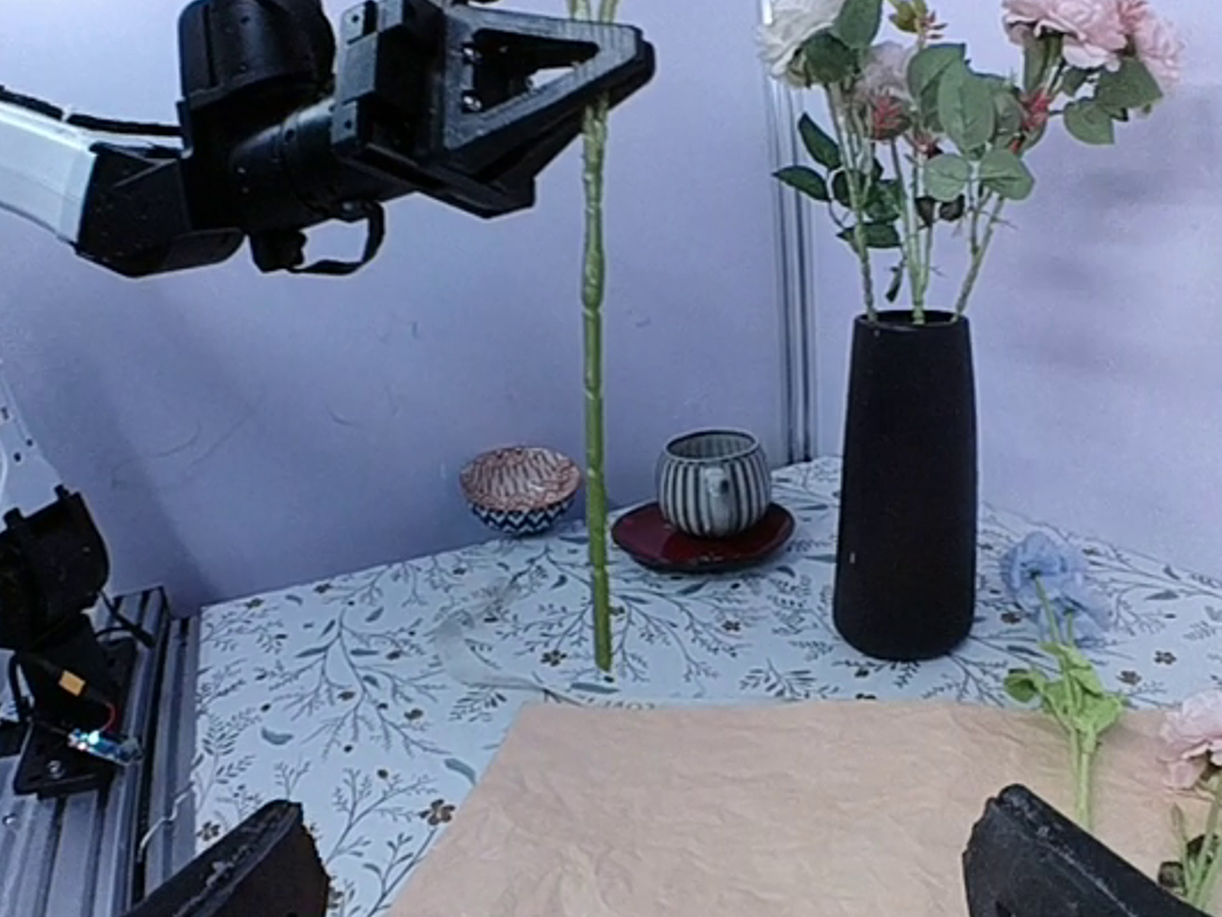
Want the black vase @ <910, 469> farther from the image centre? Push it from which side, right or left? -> left
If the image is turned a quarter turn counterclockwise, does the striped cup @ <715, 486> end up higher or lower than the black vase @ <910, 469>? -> lower
